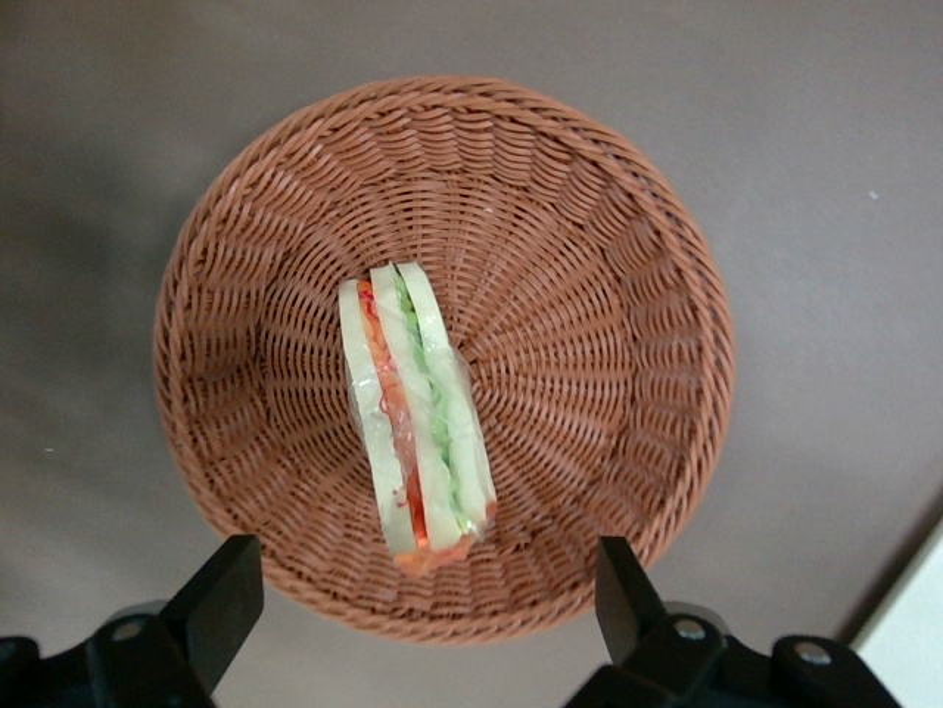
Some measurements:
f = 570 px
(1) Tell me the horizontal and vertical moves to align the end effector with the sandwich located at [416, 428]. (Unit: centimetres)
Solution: 1.3 cm left / 0.9 cm up
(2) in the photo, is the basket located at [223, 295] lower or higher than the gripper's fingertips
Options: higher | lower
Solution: higher
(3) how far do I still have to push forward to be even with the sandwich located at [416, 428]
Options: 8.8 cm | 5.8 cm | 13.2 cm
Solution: 8.8 cm
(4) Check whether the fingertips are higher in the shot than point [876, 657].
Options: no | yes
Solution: yes
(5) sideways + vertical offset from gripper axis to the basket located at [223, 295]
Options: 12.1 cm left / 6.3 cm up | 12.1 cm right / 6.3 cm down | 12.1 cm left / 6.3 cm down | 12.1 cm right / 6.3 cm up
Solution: 12.1 cm left / 6.3 cm up
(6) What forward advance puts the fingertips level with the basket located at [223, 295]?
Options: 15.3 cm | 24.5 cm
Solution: 15.3 cm
